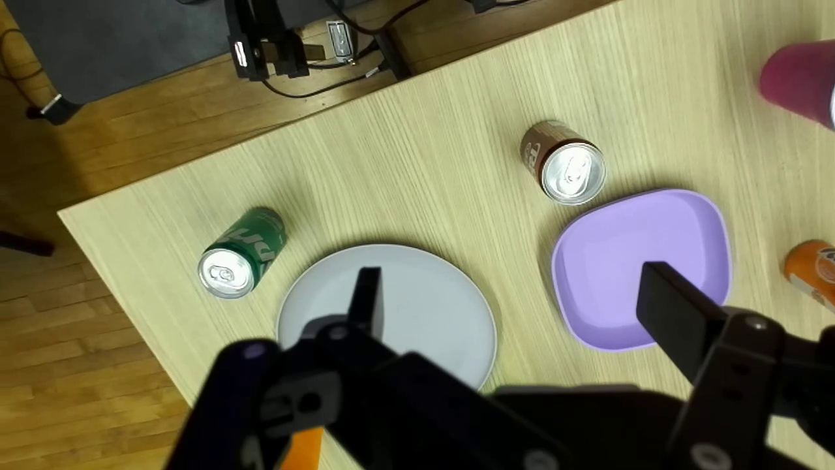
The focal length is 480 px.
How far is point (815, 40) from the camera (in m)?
0.45
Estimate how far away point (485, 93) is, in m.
0.48
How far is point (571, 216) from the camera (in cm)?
52.7
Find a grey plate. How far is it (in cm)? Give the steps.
Location: (424, 301)
Opposite edges: (292, 285), (496, 329)
Apparent span = sqrt((496 - 292)**2 + (329 - 285)**2) = 209 px
Actual span ~ 24.9 cm
Depth = focal length * actual span / apparent span = 480 * 24.9 / 209 = 57.2 cm
